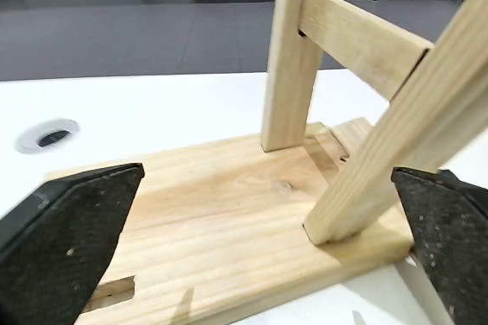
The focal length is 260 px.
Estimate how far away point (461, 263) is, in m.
0.07
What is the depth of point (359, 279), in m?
0.17
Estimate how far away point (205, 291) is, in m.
0.15
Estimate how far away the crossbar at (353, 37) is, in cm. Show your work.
Actual size ≈ 2.9 cm
Opposite edges: (336, 60), (372, 14)
Apparent size = √((372 − 336)² + (60 − 14)²) = 58 px
Distance = focal length × actual size / apparent size = 260 × 2.9 / 58 = 13.0 cm
